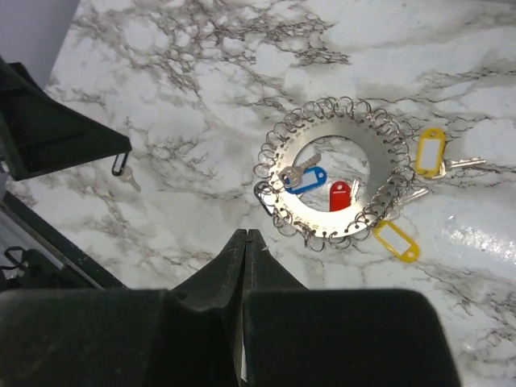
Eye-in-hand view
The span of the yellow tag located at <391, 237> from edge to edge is 2 cm.
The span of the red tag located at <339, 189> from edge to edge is 2 cm.
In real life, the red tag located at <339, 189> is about 3 cm long.
